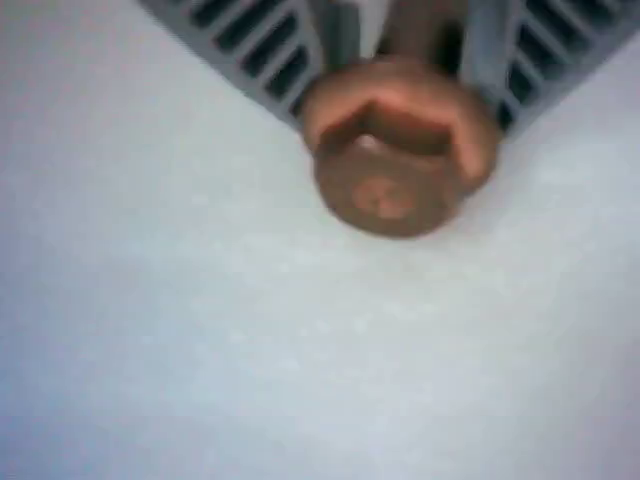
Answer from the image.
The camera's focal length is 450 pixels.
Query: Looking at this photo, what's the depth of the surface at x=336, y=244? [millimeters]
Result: about 135 millimeters
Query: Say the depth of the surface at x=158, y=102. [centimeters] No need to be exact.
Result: about 11 centimeters
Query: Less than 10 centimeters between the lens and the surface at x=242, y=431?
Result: no
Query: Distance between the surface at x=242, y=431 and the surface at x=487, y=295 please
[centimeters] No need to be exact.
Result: about 10 centimeters
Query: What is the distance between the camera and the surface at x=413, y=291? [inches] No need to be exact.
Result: about 6 inches
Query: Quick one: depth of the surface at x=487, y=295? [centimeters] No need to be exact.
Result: about 15 centimeters
